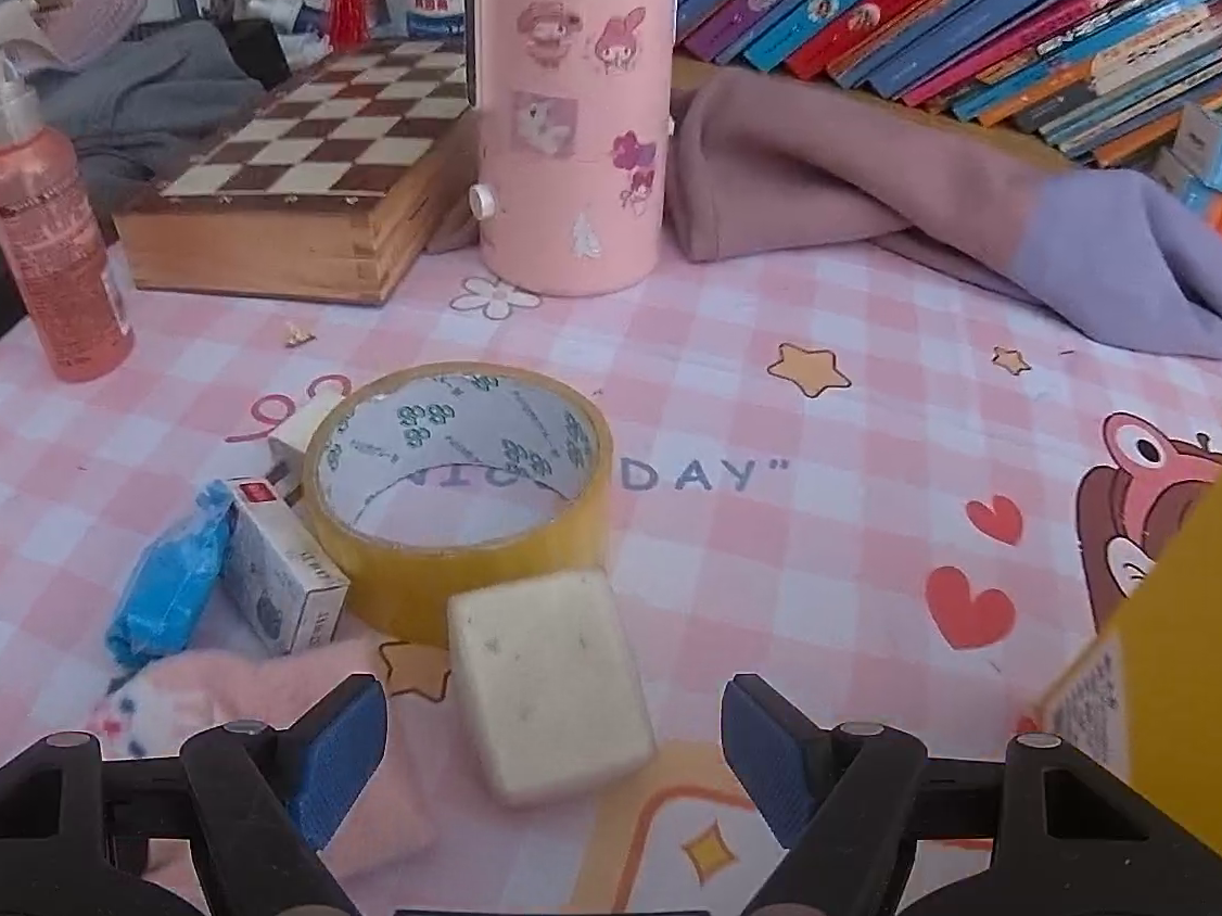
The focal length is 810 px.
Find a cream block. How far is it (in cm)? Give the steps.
Location: (549, 682)
Endpoints: (515, 581), (575, 796)
Apparent span = sqrt((575 - 515)^2 + (796 - 581)^2) = 223 px
Actual span: about 5.4 cm
Distance from the camera = focal length * actual span / apparent span = 810 * 5.4 / 223 = 19.6 cm
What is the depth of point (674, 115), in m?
0.412
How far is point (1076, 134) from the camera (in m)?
0.429
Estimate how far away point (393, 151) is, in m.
0.359
